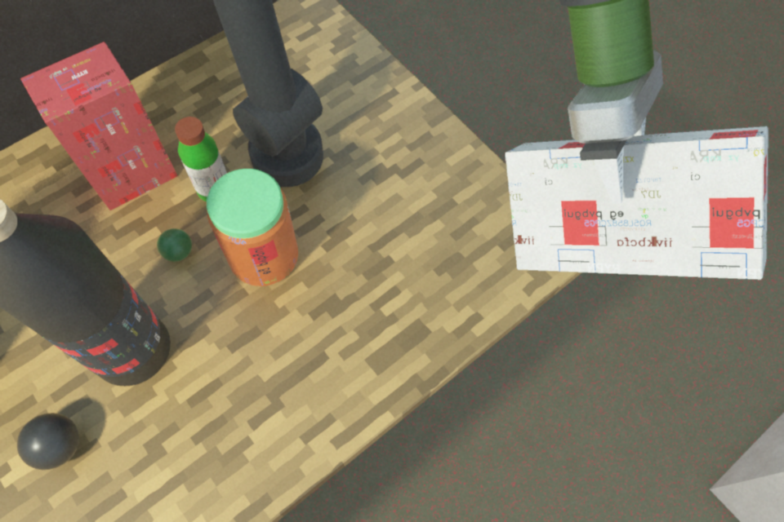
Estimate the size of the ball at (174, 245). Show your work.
Real span ~ 3.8 cm
Endpoints: (157, 245), (191, 245)
Apparent span = 191 - 157 = 34 px
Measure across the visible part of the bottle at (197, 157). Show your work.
Real span ~ 4.1 cm
Endpoints: (184, 164), (217, 149)
Apparent span = sqrt((217 - 184)**2 + (164 - 149)**2) = 36 px
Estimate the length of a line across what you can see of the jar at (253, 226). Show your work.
Real span ~ 8.1 cm
Endpoints: (218, 243), (288, 210)
Apparent span = sqrt((288 - 218)**2 + (243 - 210)**2) = 77 px
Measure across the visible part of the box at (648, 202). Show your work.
Real span ~ 16.6 cm
Endpoints: (510, 202), (766, 202)
Apparent span = 766 - 510 = 256 px
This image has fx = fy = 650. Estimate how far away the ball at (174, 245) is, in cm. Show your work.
Depth = focal length * real span / apparent span = 650 * 3.8 / 34 = 72.6 cm
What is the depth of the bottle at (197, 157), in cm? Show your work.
Depth = focal length * real span / apparent span = 650 * 4.1 / 36 = 74.0 cm
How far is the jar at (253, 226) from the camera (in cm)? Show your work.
Depth = focal length * real span / apparent span = 650 * 8.1 / 77 = 68.4 cm
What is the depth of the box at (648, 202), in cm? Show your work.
Depth = focal length * real span / apparent span = 650 * 16.6 / 256 = 42.1 cm
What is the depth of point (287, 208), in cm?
69.4
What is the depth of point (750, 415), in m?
1.497
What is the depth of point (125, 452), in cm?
69.6
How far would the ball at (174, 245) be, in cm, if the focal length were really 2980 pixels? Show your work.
Depth = focal length * real span / apparent span = 2980 * 3.8 / 34 = 333.1 cm
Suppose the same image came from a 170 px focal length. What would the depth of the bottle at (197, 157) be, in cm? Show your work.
Depth = focal length * real span / apparent span = 170 * 4.1 / 36 = 19.4 cm
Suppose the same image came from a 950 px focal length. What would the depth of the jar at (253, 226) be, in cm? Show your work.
Depth = focal length * real span / apparent span = 950 * 8.1 / 77 = 99.9 cm
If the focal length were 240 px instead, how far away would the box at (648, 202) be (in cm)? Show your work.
Depth = focal length * real span / apparent span = 240 * 16.6 / 256 = 15.6 cm
